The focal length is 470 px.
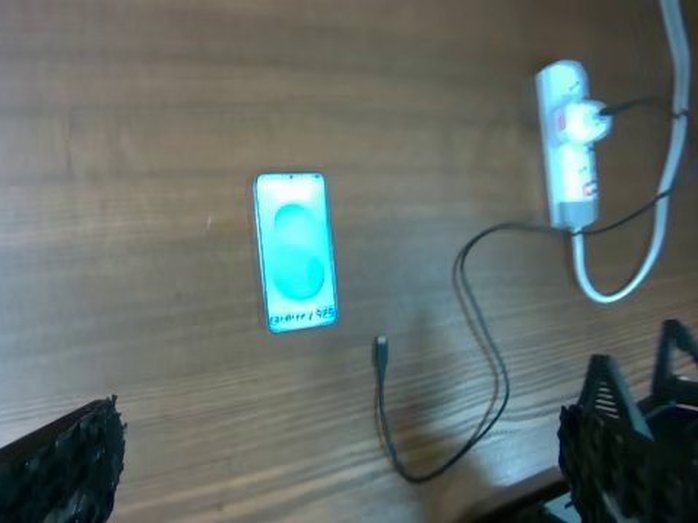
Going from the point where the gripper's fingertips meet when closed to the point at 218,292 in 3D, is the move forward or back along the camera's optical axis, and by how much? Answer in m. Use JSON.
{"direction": "forward", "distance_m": 0.328}

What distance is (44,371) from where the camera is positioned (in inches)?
14.33

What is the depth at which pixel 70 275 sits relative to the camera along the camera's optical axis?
37.5cm

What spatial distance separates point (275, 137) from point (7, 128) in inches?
8.42

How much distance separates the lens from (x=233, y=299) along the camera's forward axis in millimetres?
427

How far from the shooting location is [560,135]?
0.567 m

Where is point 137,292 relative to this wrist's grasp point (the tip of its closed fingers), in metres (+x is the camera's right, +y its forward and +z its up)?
(-0.177, 0.300, 0.008)

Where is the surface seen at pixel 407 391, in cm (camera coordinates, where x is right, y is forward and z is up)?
(6.2, 50.0, -13.8)

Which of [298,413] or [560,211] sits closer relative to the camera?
[298,413]

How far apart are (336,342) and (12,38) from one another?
372mm

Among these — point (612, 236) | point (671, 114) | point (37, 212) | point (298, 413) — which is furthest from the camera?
point (671, 114)

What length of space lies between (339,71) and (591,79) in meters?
0.385

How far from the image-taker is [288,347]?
1.467ft

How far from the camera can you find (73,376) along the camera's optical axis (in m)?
0.372

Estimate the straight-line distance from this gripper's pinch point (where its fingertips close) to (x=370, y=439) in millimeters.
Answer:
412

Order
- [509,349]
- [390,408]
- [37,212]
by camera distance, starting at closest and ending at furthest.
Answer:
[37,212]
[390,408]
[509,349]

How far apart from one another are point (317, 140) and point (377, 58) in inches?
4.70

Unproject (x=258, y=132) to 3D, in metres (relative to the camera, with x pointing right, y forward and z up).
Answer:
(-0.086, 0.445, 0.121)

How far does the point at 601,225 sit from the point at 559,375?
21.4 centimetres

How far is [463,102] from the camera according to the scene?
21.65 inches

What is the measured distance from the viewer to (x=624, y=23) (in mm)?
683

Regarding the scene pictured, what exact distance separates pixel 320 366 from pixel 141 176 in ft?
0.778

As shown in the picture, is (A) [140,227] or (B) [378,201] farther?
(B) [378,201]

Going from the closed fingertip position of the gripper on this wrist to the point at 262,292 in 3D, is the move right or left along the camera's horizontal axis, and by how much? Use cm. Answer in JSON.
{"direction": "left", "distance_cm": 8.0}

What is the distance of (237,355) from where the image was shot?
427 mm

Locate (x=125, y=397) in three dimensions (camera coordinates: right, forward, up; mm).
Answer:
(-184, 387, -112)
